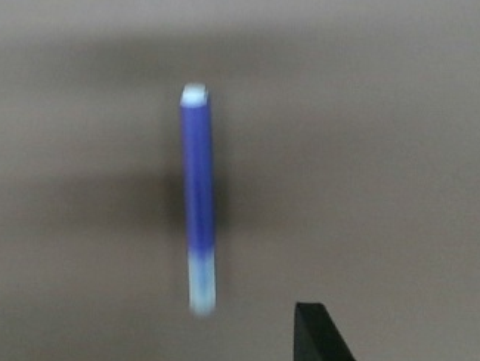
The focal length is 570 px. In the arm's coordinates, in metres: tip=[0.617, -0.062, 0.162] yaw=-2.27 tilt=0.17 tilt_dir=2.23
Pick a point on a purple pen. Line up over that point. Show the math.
Purple pen: at (195, 107)
Where the gripper would land: (154, 133)
Error right in the picture ≈ 0.023 m
Error up in the picture ≈ 0.017 m
Picture right, in the arm's axes = (cos(yaw), sin(yaw)) = (cos(-2.27), sin(-2.27)) = (-0.644, -0.765)
Picture up, in the arm's axes = (-sin(yaw), cos(yaw)) = (0.765, -0.644)
Move = error right · picture right + error up · picture up = 0.023 · (-0.644, -0.765) + 0.017 · (0.765, -0.644) = (-0.002, -0.029) m
Goal = tip + move = (0.617, -0.062) + (-0.002, -0.029) = (0.615, -0.091) m
Distance to move = √((-0.002)² + (-0.029)²) = 0.029 m
Already lined up (within 0.02 m)? 0.029 ≥ 0.02, so no
